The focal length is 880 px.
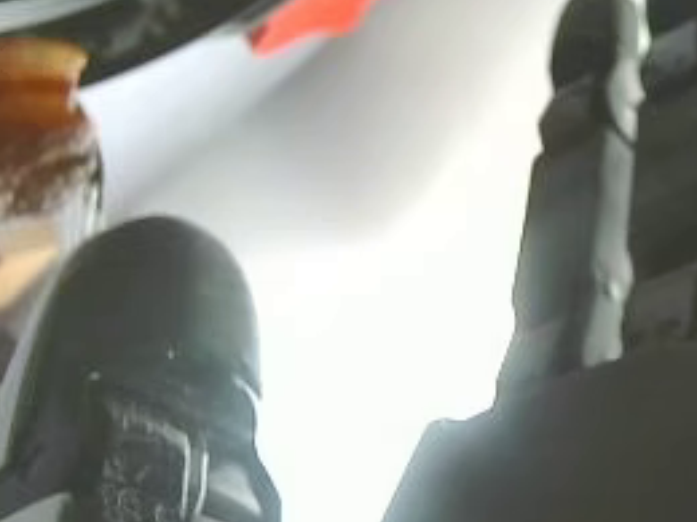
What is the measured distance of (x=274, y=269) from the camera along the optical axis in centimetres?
44.7

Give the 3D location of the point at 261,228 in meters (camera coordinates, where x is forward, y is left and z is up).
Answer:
(0.442, 0.038, 0.015)

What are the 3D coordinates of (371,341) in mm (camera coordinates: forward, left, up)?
(438, -11, -38)

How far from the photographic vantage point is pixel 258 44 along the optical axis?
321 mm

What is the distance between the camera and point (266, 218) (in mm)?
439

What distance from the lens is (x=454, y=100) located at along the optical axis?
373mm

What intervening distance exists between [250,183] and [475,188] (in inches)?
4.30

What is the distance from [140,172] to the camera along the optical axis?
430 millimetres

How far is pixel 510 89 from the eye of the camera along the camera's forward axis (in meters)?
0.360

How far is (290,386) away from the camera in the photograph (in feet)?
1.541

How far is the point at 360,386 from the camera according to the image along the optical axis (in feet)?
1.476

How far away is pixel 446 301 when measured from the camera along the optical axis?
0.412m

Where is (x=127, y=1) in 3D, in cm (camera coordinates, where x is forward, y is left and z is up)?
(26.7, 5.9, 7.2)
